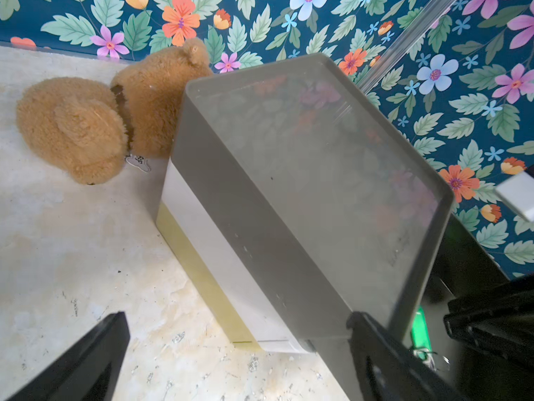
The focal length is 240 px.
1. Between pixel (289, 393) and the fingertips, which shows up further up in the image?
The fingertips
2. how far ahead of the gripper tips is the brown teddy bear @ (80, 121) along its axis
Around 17.2 centimetres
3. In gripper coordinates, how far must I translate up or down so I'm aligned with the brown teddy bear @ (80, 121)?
Up 4.1 centimetres
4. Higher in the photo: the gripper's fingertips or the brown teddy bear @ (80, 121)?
The brown teddy bear @ (80, 121)
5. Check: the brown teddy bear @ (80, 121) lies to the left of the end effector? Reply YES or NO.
YES
